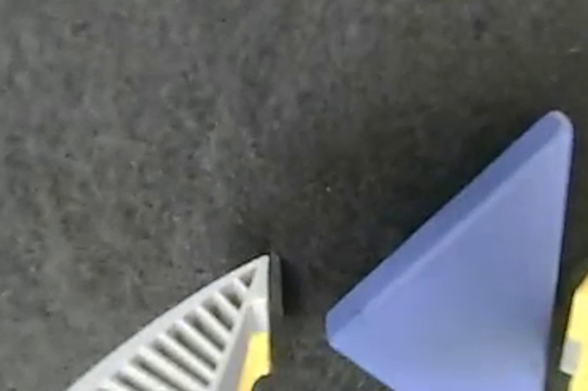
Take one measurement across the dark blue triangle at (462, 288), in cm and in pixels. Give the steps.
True size ~ 2.7 cm
Edges: (365, 277), (554, 299)
Apparent size = sqrt((554 - 365)**2 + (299 - 277)**2) = 190 px
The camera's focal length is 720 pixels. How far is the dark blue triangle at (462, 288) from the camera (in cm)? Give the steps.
Distance = focal length * true size / apparent size = 720 * 2.7 / 190 = 10.2 cm
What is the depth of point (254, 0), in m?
0.09
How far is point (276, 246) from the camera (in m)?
0.11
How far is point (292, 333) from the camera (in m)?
0.12
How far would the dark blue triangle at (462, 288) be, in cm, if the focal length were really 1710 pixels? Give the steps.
Distance = focal length * true size / apparent size = 1710 * 2.7 / 190 = 24.3 cm
